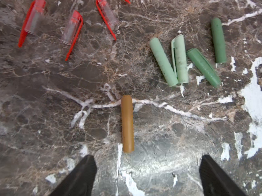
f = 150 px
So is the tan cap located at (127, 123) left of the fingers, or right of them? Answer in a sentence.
The tan cap located at (127, 123) lies to the gripper's left.
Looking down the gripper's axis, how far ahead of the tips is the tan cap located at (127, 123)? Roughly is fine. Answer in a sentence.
The approach depth from the fingertips to the tan cap located at (127, 123) is about 7 centimetres.
